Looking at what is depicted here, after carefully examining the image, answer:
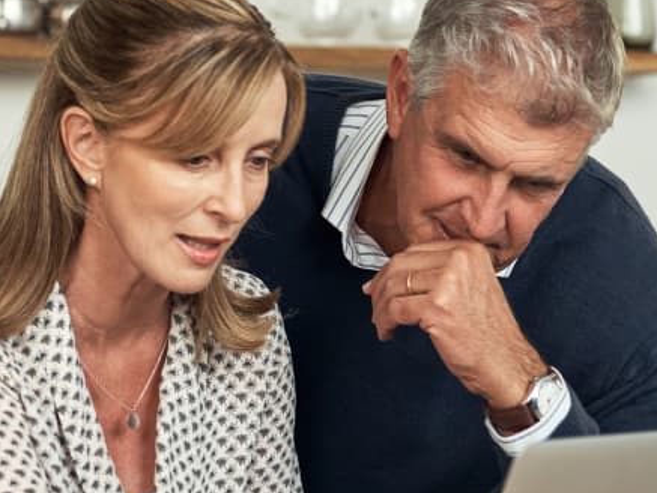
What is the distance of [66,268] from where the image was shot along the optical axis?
190cm

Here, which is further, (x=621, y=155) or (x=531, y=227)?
(x=621, y=155)

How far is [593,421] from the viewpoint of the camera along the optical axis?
2094 millimetres

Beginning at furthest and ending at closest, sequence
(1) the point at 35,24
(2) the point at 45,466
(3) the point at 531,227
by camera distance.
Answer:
1. (1) the point at 35,24
2. (3) the point at 531,227
3. (2) the point at 45,466

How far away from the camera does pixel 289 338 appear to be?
234cm

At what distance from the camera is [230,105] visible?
1786mm

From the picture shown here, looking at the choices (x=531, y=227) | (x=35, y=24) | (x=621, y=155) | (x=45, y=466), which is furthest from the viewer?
(x=621, y=155)

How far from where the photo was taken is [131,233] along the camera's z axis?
182cm

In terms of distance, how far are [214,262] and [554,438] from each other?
0.35m

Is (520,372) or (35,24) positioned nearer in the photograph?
(520,372)

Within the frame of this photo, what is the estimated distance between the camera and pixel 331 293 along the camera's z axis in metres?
2.31

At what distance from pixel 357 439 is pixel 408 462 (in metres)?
0.05

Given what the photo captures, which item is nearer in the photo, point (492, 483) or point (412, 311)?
point (412, 311)

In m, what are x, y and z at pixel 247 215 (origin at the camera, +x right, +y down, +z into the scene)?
(-0.06, -0.02, 1.81)

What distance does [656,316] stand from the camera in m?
2.36

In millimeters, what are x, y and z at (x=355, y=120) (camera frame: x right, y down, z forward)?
(27, -125, 2352)

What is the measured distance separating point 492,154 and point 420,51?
146 mm

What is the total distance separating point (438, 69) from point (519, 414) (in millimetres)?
323

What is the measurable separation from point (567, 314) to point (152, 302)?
1.76ft

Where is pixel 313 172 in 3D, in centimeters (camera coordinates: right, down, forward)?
(-2, -7, 234)

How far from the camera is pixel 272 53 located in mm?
1830

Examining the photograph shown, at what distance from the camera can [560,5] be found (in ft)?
6.72

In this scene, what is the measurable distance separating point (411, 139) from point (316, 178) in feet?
0.79
